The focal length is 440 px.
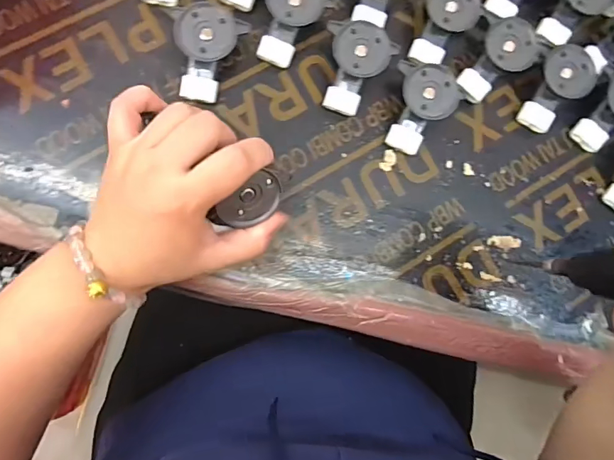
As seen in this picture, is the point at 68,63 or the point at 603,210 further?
the point at 603,210

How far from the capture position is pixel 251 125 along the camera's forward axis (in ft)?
1.143

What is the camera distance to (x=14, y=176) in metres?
0.314

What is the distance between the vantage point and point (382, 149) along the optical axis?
366mm

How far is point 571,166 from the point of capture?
1.277ft

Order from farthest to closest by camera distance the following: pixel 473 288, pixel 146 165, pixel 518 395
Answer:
pixel 518 395
pixel 473 288
pixel 146 165

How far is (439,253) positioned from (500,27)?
18.8 cm

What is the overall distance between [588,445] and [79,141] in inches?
16.50

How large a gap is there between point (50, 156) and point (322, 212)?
0.689 feet

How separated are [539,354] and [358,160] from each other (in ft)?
0.693

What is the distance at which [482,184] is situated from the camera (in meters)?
0.377

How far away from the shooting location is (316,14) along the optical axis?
13.21 inches

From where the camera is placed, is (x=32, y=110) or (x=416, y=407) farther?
(x=416, y=407)

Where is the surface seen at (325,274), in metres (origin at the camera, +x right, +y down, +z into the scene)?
(0.014, 0.035, 0.351)

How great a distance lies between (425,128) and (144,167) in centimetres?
22.1

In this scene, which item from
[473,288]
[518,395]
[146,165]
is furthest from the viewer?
[518,395]

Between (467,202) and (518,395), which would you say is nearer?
(467,202)

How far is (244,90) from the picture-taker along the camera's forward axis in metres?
0.347

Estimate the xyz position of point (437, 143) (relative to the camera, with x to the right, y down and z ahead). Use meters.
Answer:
(0.108, -0.072, 0.373)

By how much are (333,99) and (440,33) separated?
0.105 m

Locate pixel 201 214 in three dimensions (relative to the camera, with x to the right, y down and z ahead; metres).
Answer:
(-0.061, -0.009, 0.253)

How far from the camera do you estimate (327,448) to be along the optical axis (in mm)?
249

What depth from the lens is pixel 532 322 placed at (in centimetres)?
37.4
